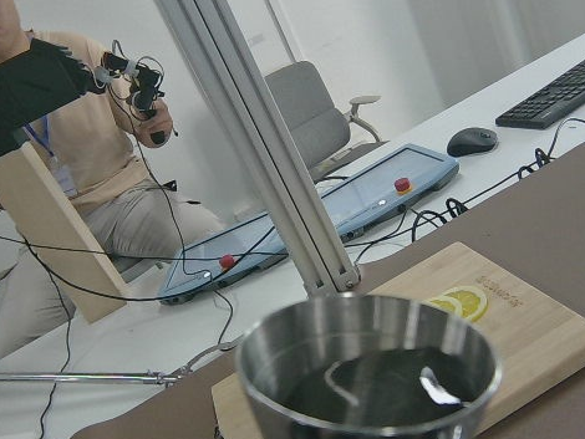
**Estimate the distance from the camera to the spot at pixel <372, 238>. I need it in millimetres.**
1025 millimeters

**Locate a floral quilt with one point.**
Not in the image

**Seen from the camera, which is farther off, the spot at pixel <535, 348> or the spot at pixel <364, 85>?**
The spot at pixel <364, 85>

